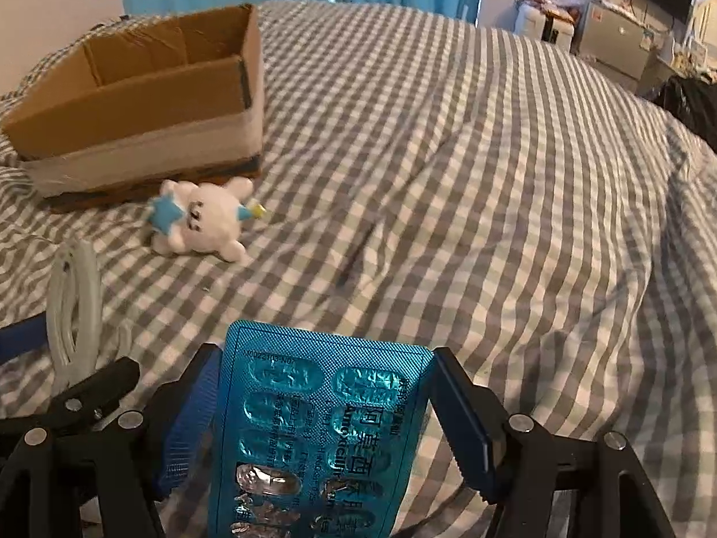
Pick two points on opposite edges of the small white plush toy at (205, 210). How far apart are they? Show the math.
Actual size ≈ 4.2 cm
Edge pixels: (204, 183), (207, 252)
Size in pixels = sqrt((207 - 204)^2 + (252 - 183)^2) = 69 px
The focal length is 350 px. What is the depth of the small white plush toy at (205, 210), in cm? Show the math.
Distance from the camera = focal length * actual size / size in pixels = 350 * 4.2 / 69 = 21.3 cm
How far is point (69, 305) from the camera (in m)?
0.13
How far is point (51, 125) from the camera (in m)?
0.18
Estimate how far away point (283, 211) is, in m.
0.25
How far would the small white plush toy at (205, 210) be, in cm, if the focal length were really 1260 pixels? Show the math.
Distance from the camera = focal length * actual size / size in pixels = 1260 * 4.2 / 69 = 76.7 cm
